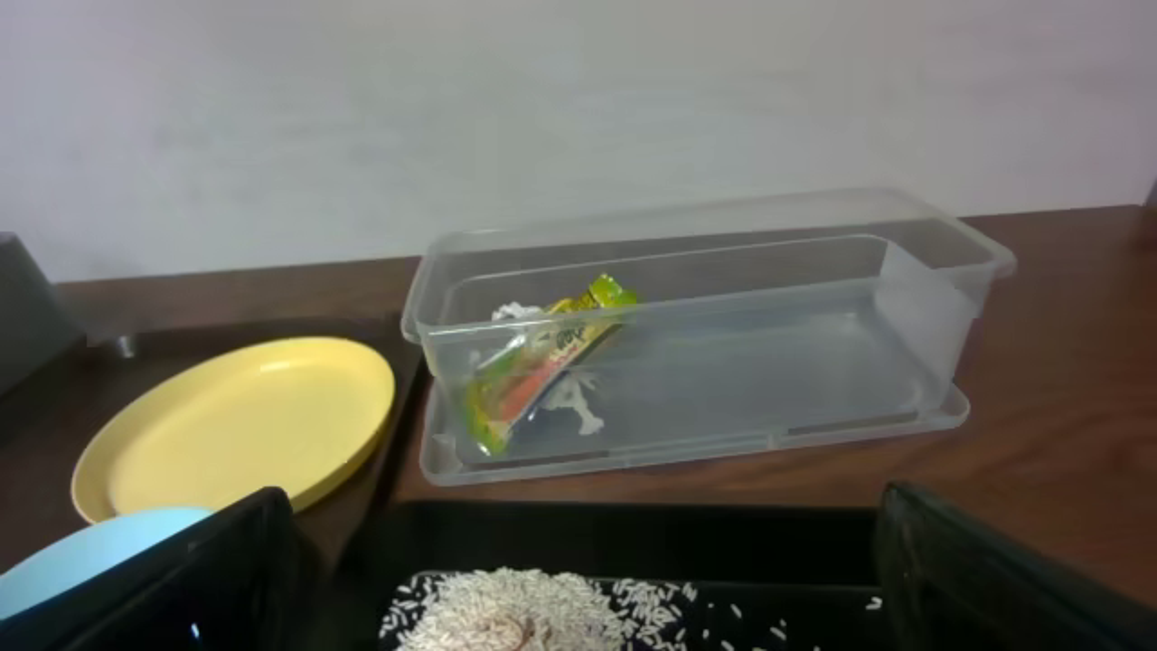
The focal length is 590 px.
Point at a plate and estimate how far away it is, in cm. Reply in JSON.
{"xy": [266, 416], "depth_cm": 39.8}
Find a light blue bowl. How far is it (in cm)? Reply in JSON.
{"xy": [78, 557], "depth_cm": 25.5}
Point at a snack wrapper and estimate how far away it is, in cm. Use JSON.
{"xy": [516, 377], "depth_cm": 33.4}
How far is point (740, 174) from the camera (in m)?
0.575
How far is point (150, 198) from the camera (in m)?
0.596
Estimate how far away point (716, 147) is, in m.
0.562
